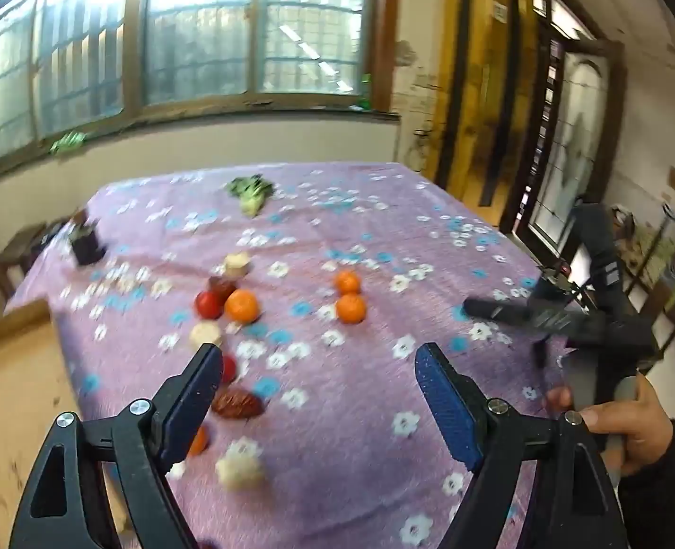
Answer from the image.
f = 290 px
Query: How far is the orange at (x=242, y=306) to the red apple at (x=208, y=304) in cm? Digits only.
Result: 3.9
Query: Can you tell how far the red apple at (x=208, y=304) is from the camera in cm? Digits only.
Result: 28.7
Query: Report the depth value at the desk at (x=381, y=431). (in cm) Digits only.
Result: 21.8
Query: Of the pale round fruit at (x=240, y=468) and the orange at (x=242, y=306), which has the smaller depth?
Result: pale round fruit
Query: What is the true 3D distance from the leafy green vegetable at (x=249, y=192) to the point at (x=422, y=128) in cm? Digits only.
Result: 132.4
